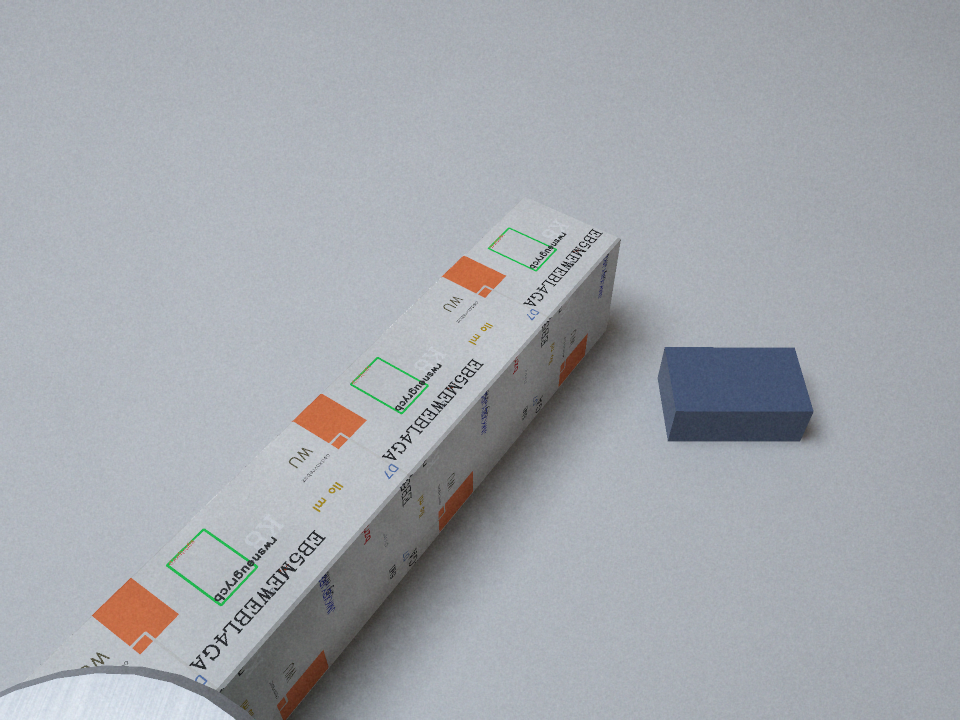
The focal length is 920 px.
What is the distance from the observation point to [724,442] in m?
0.30

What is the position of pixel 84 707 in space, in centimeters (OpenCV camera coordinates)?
(-5.5, 4.9, 12.9)

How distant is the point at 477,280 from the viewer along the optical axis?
0.919 feet

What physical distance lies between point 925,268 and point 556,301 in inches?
6.47

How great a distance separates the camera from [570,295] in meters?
0.28

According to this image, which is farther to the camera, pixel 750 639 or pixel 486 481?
pixel 486 481

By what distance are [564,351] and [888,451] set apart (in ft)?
0.35

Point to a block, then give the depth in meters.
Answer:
(733,394), 0.288 meters

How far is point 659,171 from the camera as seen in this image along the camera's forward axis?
386mm

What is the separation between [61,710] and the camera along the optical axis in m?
0.13

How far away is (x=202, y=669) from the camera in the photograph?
0.20m

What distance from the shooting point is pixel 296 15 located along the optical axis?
468 millimetres

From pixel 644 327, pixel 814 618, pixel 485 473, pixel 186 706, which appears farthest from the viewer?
pixel 644 327

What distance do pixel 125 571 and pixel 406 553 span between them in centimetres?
8.2

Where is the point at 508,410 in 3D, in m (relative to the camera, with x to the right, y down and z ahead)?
(0.009, 0.015, 0.276)

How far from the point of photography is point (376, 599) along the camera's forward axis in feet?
0.83

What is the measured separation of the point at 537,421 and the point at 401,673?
93mm

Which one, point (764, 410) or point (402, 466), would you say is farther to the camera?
point (764, 410)
